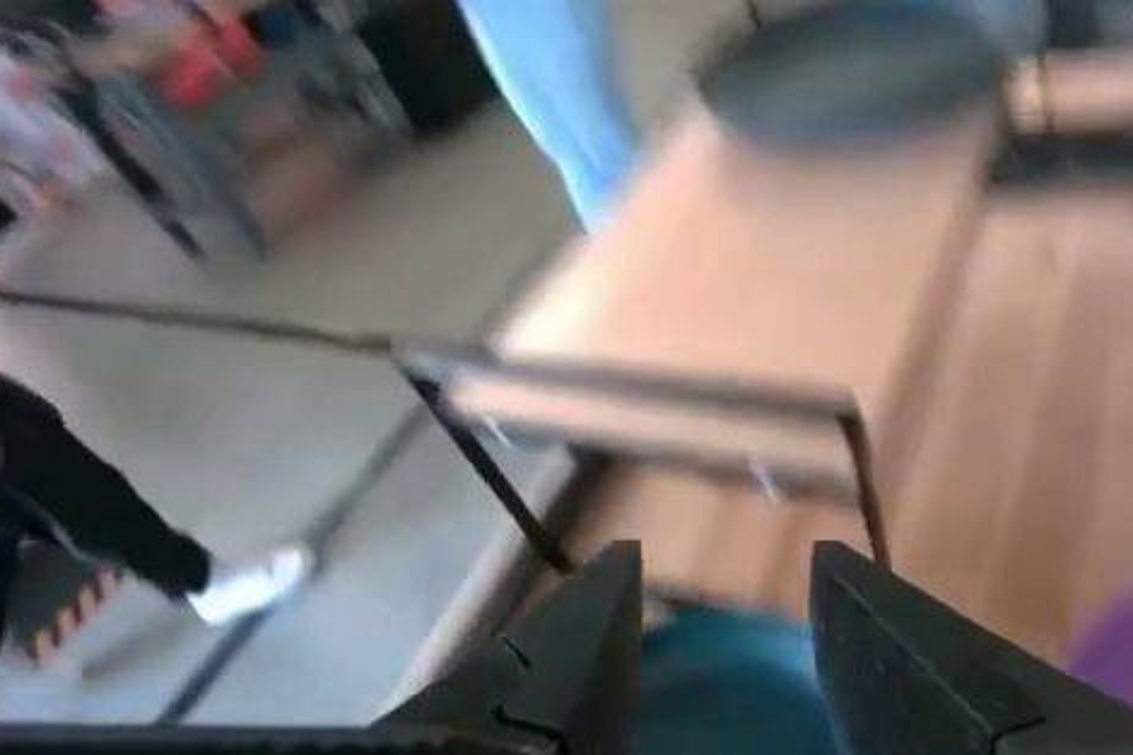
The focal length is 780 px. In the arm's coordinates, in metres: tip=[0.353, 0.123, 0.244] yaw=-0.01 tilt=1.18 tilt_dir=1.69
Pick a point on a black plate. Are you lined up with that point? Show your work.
Black plate: pixel (849, 73)
Going straight down, the gripper lands: below the picture
Error right in the picture: about 0.069 m
Error up in the picture: about 0.380 m
Picture right, in the arm's axes = (cos(yaw), sin(yaw)) = (cos(-0.01), sin(-0.01)) = (1.000, -0.010)
Picture up, in the arm's axes = (-sin(yaw), cos(yaw)) = (0.010, 1.000)
Move = error right * picture right + error up * picture up = 0.069 * (1.000, -0.010) + 0.380 * (0.010, 1.000) = (0.073, 0.379) m
New position = tip + move = (0.353, 0.123) + (0.073, 0.379) = (0.426, 0.502) m
Distance to move = sqrt(0.073^2 + 0.379^2) = 0.386 m
Lined up (within 0.02 m)? 0.386 >= 0.02, so no
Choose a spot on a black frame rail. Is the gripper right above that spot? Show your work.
Black frame rail: pixel (808, 408)
Going straight down, the gripper lands: below the picture
Error right in the picture: about 0.011 m
Error up in the picture: about 0.117 m
Picture right, in the arm's axes = (cos(yaw), sin(yaw)) = (cos(-0.01), sin(-0.01)) = (1.000, -0.010)
Picture up, in the arm's axes = (-sin(yaw), cos(yaw)) = (0.010, 1.000)
Move = error right * picture right + error up * picture up = 0.011 * (1.000, -0.010) + 0.117 * (0.010, 1.000) = (0.012, 0.117) m
New position = tip + move = (0.353, 0.123) + (0.012, 0.117) = (0.365, 0.240) m
Distance to move = sqrt(0.012^2 + 0.117^2) = 0.118 m
Lined up (within 0.02 m)? 0.118 >= 0.02, so no
